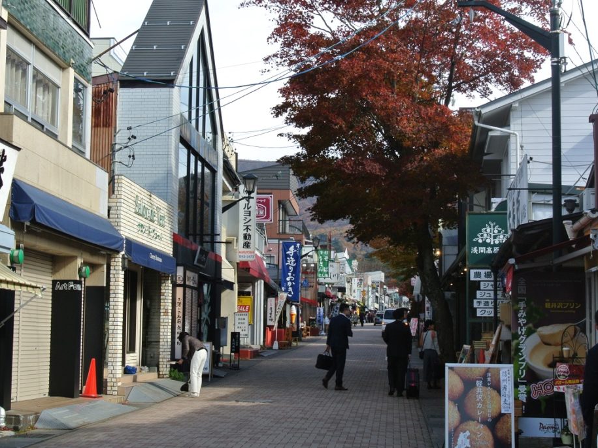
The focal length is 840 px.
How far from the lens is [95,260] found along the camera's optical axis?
55.9ft

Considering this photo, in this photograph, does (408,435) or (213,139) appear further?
(213,139)

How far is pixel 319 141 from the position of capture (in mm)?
23521

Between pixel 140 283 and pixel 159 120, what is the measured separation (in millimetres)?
4437

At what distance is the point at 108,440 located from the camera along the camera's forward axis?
11.6 meters

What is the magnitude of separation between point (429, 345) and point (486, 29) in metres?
8.98

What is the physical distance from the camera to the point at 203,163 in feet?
91.1

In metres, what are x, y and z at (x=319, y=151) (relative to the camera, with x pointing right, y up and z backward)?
(0.58, 2.10, -24.02)

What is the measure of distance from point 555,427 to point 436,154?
13.2 metres

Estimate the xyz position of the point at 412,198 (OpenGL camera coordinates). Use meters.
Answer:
(3.11, 0.69, -22.90)

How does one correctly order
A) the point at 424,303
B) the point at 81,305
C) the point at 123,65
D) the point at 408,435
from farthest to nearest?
the point at 424,303
the point at 123,65
the point at 81,305
the point at 408,435

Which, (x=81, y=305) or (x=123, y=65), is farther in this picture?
(x=123, y=65)

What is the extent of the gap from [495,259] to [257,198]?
87.7 ft

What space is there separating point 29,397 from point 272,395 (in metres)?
5.77

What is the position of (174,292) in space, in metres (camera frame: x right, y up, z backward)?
(-3.55, -1.94, -23.72)

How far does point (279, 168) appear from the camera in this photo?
6261 cm

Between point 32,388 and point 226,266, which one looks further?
point 226,266

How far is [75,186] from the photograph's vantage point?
16.1 m

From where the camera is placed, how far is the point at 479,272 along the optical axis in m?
17.5

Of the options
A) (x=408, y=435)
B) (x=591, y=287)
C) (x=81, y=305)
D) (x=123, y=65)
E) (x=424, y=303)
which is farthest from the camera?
(x=424, y=303)

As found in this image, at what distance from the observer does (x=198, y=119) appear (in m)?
27.1

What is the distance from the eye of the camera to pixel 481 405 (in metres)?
9.91

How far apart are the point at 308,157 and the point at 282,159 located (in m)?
1.29
